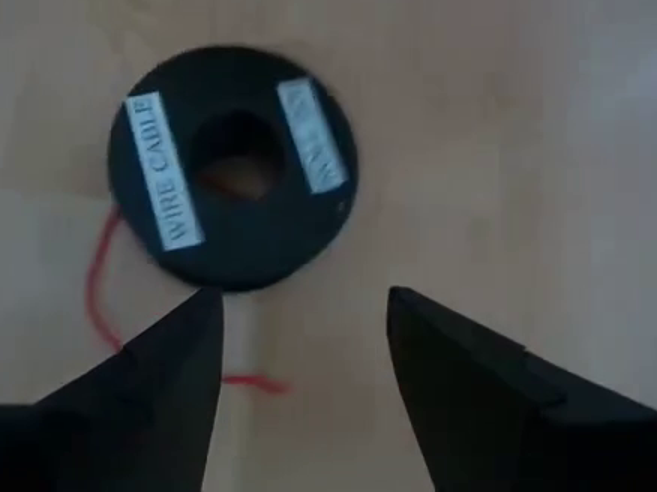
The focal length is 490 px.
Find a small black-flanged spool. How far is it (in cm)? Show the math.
Pixel: (227, 102)
Endpoints: (161, 63), (304, 263)
Size in pixels = sqrt((304 - 161)^2 + (263 - 63)^2) = 246 px
Physical size ≈ 6.8 cm
Distance from the camera = focal length * physical size / size in pixels = 490 * 6.8 / 246 = 13.5 cm
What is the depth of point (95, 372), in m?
0.07
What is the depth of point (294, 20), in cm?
18.0
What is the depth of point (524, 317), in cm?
16.6
